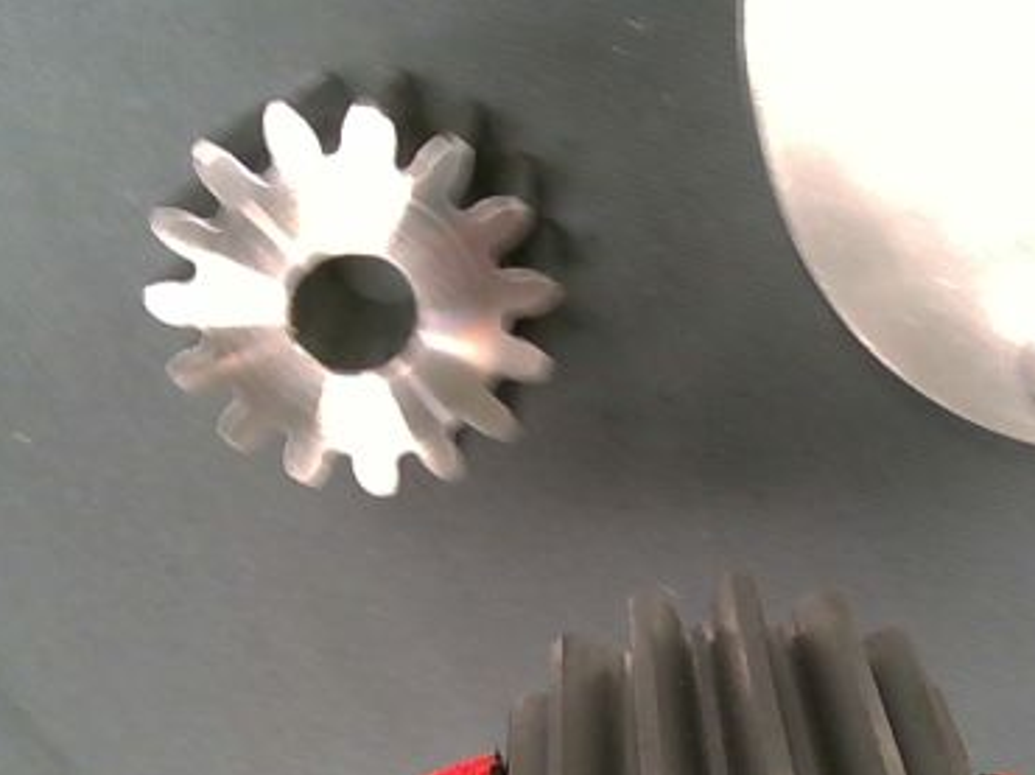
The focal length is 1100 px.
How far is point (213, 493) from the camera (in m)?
0.18
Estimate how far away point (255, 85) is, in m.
0.15
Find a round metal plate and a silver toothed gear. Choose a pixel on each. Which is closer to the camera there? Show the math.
Round metal plate: at (958, 194), depth ~ 15.6 cm
Silver toothed gear: at (317, 208), depth ~ 12.7 cm
Depths: 12.7 < 15.6
Closer: silver toothed gear
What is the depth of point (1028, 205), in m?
0.16
